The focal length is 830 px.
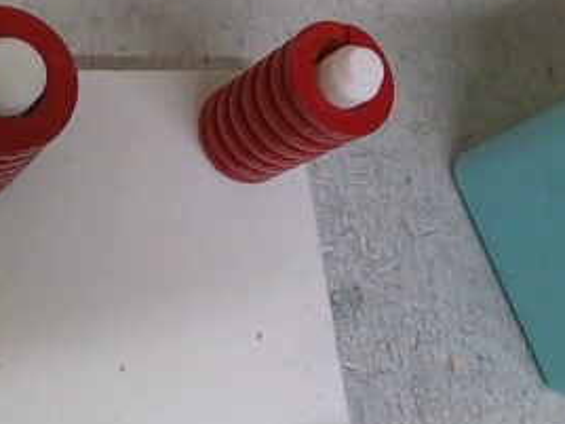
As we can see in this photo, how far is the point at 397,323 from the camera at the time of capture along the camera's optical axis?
0.894 feet

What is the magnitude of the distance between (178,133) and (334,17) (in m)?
0.085

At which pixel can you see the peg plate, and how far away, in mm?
(123, 296), 211 mm

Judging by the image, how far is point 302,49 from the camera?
0.625ft

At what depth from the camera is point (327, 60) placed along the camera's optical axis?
0.191 m

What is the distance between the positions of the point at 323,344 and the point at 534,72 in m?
0.158

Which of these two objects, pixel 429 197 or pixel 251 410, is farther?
pixel 429 197

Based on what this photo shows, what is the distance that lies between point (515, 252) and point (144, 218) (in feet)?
0.440

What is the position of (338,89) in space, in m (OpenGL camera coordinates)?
(0.013, 0.028, -0.189)

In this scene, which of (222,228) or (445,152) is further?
(445,152)

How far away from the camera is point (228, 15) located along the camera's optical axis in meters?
0.261

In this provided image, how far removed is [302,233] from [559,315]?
0.320 ft

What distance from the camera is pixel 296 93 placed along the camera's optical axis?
18.8cm

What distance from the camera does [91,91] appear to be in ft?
0.712

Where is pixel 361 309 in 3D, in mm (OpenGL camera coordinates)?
(25, -31, -266)

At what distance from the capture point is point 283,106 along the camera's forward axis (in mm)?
194

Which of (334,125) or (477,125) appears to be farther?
(477,125)

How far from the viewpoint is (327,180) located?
0.269 meters
